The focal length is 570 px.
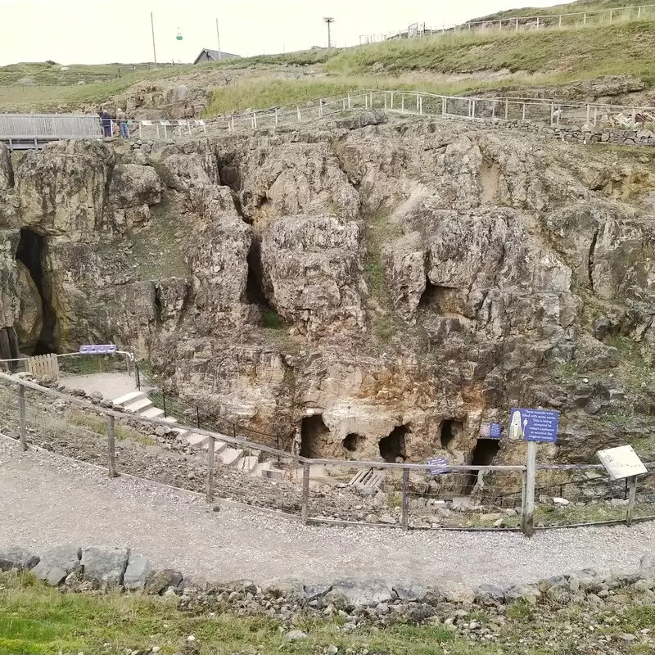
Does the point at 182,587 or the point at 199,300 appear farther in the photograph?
the point at 199,300

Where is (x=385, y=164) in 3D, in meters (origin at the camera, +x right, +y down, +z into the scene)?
(2.43, -6.87, 24.05)

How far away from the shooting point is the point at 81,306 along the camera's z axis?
73.8 feet

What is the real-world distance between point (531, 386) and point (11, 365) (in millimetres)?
17680

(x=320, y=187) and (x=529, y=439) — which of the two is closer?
(x=529, y=439)

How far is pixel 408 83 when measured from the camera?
32.5 m

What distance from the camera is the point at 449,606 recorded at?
8078 mm

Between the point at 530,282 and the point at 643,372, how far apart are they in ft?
16.2

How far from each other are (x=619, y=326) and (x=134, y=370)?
57.7 ft

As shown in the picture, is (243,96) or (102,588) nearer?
(102,588)

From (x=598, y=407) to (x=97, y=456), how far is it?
16.1 meters

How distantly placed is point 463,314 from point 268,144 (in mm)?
11420

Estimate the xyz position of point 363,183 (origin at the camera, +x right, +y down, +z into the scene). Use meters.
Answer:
(1.50, -6.07, 24.16)

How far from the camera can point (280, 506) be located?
11.4 meters

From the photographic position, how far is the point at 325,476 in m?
19.1

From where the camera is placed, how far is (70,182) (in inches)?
883

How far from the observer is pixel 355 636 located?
288 inches

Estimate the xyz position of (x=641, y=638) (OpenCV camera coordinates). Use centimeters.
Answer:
(410, 405, 746)

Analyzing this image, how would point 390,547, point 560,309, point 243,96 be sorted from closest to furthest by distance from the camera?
point 390,547, point 560,309, point 243,96

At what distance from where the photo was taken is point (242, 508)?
34.7ft

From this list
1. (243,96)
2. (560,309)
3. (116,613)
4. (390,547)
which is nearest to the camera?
(116,613)

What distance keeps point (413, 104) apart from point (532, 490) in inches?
887

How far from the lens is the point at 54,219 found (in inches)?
886
